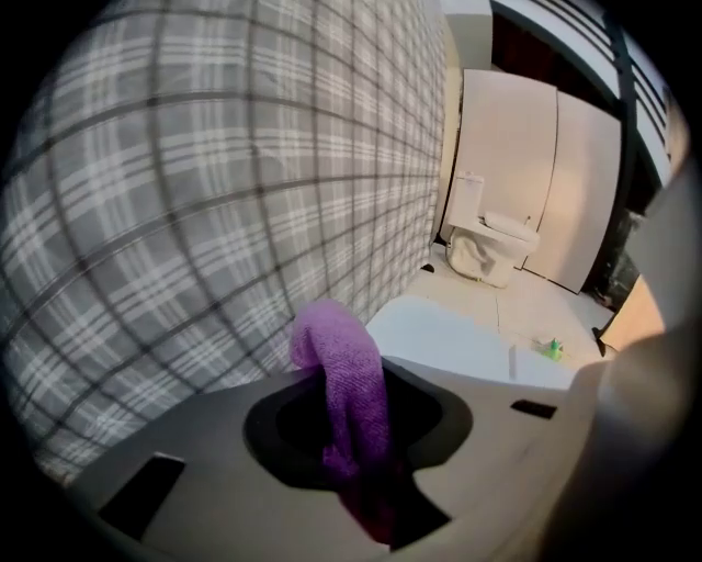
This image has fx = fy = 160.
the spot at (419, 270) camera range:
1106 millimetres.
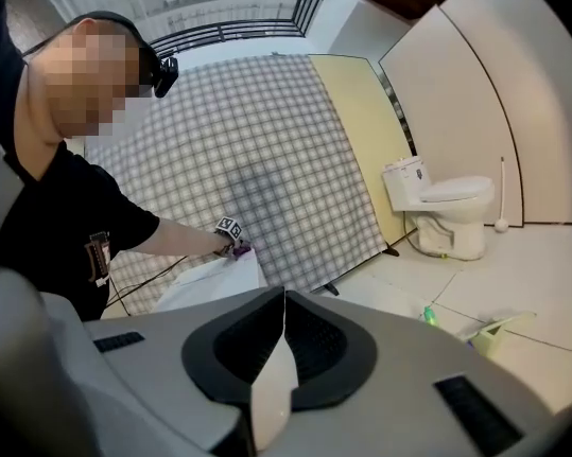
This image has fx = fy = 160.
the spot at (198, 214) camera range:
830 millimetres.
